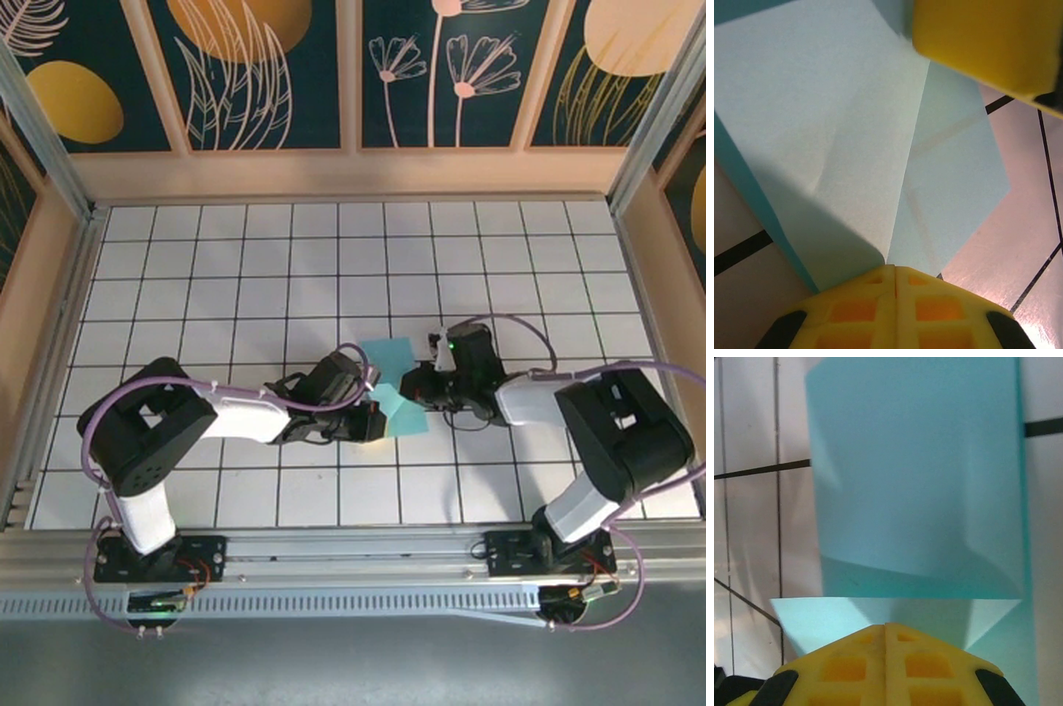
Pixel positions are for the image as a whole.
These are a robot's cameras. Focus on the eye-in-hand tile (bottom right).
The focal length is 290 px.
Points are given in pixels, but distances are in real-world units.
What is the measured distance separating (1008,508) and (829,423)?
0.092 metres

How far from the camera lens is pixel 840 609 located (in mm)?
114

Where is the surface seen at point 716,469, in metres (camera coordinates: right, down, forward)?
(-0.156, -0.057, 0.254)

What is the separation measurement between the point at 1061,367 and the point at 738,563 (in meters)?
0.237

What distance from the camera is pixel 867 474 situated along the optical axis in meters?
0.118

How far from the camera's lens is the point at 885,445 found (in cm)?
11.0

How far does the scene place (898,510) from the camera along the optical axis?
10.8 cm

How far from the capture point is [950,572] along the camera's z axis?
94 millimetres

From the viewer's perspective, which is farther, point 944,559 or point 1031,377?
point 944,559

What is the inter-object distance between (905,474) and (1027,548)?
0.048m

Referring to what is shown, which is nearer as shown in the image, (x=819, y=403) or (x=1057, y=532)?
(x=1057, y=532)

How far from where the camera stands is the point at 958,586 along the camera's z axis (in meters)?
0.092

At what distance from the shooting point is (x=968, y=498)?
0.088 meters

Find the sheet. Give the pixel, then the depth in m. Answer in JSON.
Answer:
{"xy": [915, 473], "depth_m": 0.102}

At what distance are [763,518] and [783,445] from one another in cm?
5.4

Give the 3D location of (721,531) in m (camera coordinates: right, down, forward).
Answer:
(-0.152, 0.000, 0.254)

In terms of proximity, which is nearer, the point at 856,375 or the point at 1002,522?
the point at 1002,522

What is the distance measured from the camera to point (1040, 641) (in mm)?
77
